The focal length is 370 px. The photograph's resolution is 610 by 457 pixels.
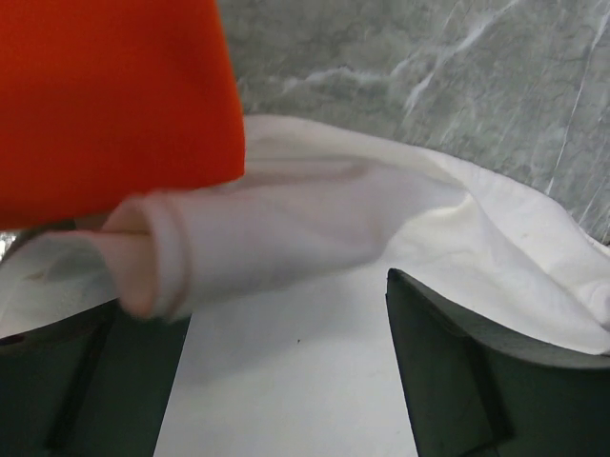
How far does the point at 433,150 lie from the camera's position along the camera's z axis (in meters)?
0.191

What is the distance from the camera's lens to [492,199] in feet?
0.738

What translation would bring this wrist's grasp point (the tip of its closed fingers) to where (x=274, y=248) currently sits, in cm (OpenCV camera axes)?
(-0.4, -1.2, -1.8)

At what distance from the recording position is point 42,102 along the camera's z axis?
8.7cm

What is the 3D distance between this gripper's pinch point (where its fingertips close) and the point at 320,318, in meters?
0.058

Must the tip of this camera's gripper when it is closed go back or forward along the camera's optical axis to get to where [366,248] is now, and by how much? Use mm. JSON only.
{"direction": "forward", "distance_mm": 19}

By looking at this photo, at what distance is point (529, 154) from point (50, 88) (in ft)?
0.807

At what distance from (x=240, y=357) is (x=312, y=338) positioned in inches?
1.57

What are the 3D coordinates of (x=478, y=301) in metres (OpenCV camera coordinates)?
(0.116, 0.047, 0.246)

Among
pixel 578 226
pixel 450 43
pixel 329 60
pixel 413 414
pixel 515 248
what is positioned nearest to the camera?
pixel 413 414

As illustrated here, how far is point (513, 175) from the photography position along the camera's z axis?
229mm

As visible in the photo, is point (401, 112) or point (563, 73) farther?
point (563, 73)

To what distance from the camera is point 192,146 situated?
10.4cm

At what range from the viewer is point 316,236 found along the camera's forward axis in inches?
5.78

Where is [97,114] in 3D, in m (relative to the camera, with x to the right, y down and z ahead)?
(-0.052, -0.029, 0.093)

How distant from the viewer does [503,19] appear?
0.607 ft

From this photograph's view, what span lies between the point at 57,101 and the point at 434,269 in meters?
0.196

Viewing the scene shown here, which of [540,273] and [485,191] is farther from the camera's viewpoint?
[540,273]

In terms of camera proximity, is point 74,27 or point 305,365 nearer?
point 74,27

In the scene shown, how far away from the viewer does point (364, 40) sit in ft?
0.506

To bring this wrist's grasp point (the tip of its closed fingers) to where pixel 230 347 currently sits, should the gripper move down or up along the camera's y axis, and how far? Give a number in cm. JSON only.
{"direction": "down", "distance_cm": 3.8}

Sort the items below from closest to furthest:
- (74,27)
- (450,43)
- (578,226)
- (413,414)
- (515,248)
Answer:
(74,27), (413,414), (450,43), (515,248), (578,226)

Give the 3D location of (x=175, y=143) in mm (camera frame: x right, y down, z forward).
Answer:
(-35, -24, 102)

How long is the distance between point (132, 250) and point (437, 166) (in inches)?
6.07

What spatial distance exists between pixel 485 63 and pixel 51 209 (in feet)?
0.657

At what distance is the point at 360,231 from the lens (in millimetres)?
164
